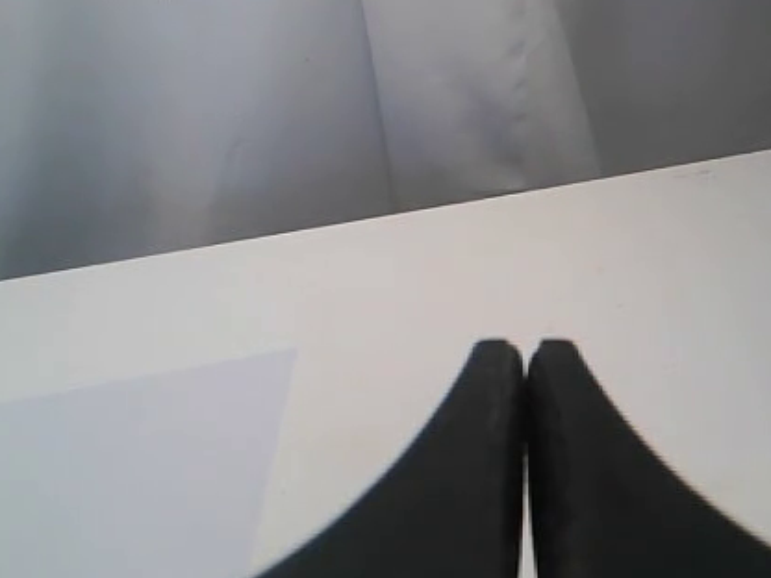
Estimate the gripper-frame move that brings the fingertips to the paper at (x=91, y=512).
Left 20.8 centimeters, down 23.0 centimeters, forward 27.9 centimeters
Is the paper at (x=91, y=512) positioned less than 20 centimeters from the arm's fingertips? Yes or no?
No
